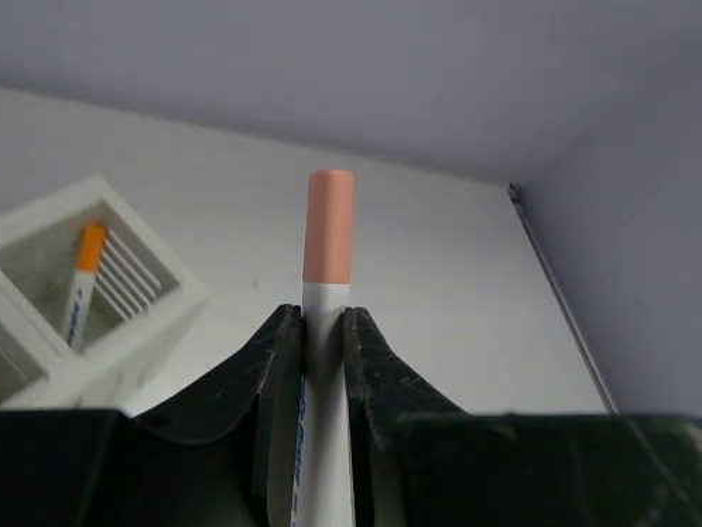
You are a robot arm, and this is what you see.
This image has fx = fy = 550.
point x=533, y=212 distance from lens (cm): 87
sensor-to-point x=534, y=390 distance (cm): 66
depth of point x=20, y=45 (cm): 47
point x=122, y=137 / point x=533, y=212 distance (cm): 61
depth reading for point x=82, y=82 (cm): 52
direct distance point x=650, y=247–point x=575, y=117 (cm): 20
point x=122, y=137 depth (cm): 54
sensor-to-point x=575, y=117 distance (cm): 76
